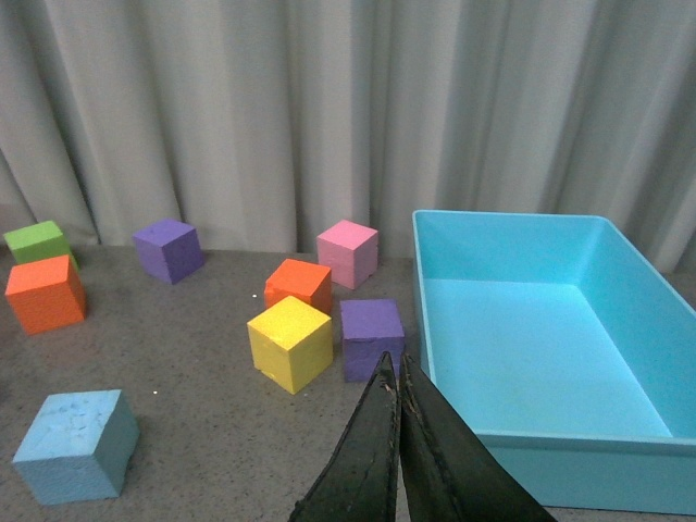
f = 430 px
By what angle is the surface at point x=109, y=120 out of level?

86°

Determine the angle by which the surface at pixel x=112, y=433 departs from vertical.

2°

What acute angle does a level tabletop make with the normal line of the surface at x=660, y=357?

3°

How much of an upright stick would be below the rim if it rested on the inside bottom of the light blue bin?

98 millimeters

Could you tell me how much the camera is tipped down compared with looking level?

32°

